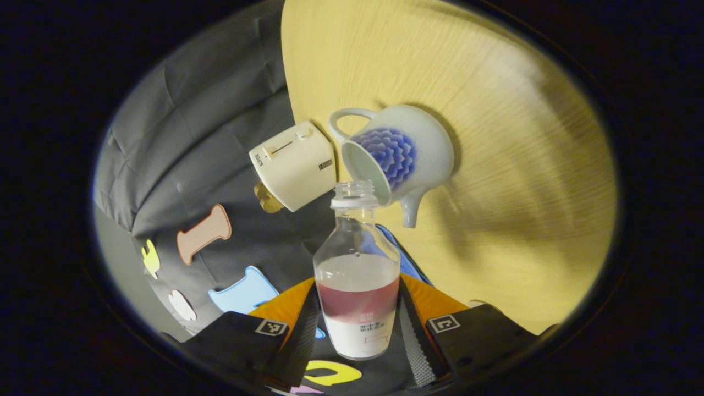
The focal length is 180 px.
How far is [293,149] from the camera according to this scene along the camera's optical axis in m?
0.32

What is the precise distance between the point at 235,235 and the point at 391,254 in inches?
22.00

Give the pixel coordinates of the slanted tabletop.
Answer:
[495,137]

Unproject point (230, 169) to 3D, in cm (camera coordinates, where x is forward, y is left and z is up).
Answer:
(43.4, 37.3, 10.8)

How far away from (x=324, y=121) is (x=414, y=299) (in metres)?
0.33

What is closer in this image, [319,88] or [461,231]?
[461,231]

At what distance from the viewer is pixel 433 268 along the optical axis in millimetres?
306

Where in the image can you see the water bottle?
[357,280]

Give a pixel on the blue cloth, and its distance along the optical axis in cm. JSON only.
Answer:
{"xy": [410, 261], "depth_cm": 38.8}

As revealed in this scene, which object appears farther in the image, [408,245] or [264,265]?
[264,265]

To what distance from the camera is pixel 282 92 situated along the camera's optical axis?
1.414 ft

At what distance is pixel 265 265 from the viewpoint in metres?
0.47

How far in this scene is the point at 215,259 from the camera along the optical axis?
1.447 ft

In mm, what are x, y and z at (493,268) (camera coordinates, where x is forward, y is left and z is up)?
(153, -177, -97)

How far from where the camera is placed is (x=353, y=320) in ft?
0.31

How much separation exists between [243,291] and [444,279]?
58.5 centimetres

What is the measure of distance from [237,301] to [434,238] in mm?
632

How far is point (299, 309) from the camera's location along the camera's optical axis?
0.279 feet

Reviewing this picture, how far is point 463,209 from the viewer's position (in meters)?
0.16

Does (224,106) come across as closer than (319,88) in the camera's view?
No
